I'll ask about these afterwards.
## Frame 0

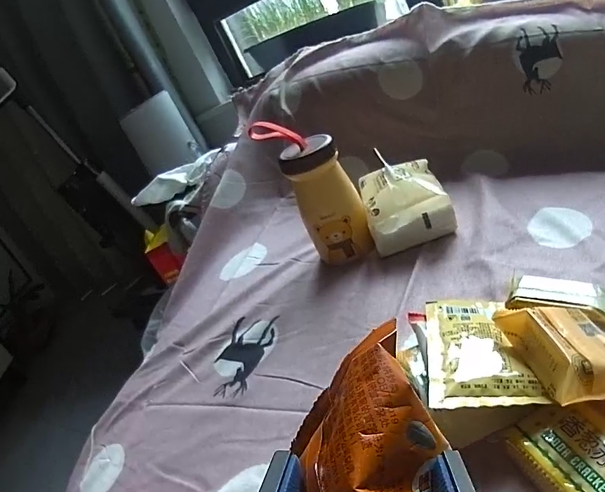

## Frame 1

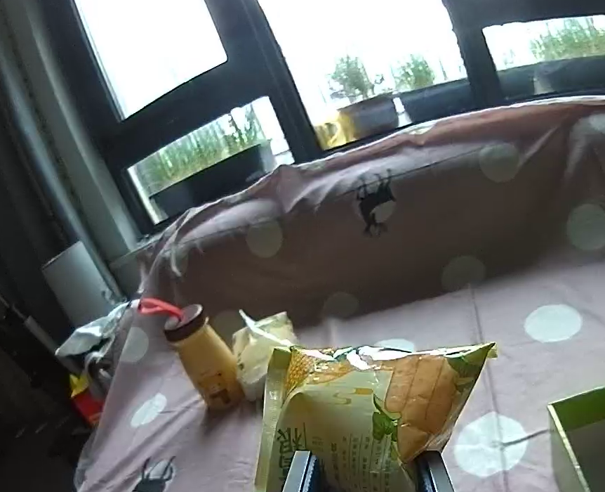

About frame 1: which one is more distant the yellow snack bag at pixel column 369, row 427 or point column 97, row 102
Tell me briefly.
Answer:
Point column 97, row 102, it's more distant.
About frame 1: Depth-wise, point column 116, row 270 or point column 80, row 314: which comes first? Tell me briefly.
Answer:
Point column 80, row 314 is in front.
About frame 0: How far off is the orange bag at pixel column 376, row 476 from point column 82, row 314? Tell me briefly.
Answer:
2.30 m
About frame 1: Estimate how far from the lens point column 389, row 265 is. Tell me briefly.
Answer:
It's 0.66 m away.
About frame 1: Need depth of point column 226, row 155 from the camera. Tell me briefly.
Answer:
Roughly 1.46 m.
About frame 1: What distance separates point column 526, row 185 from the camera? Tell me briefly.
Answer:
0.58 m or so.
